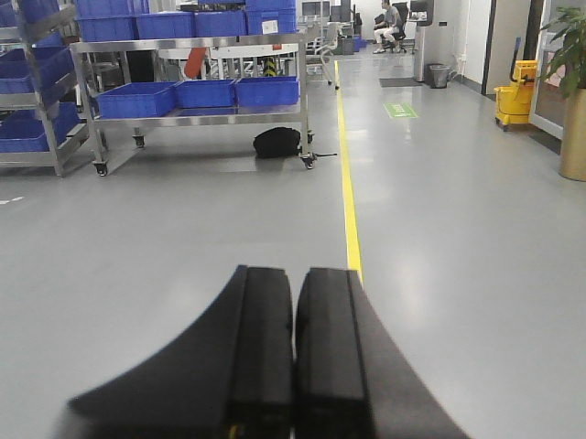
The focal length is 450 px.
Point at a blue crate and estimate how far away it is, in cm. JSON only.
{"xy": [137, 100], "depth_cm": 298.2}
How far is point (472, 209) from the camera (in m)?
2.318
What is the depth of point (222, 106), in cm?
327.5
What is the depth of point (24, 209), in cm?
257.0
